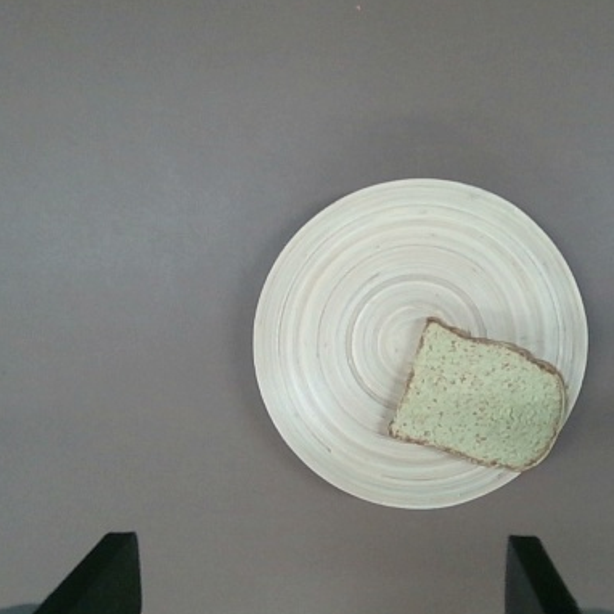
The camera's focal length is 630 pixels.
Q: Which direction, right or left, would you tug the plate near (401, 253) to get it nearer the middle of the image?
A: left
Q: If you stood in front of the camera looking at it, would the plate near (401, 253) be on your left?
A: yes
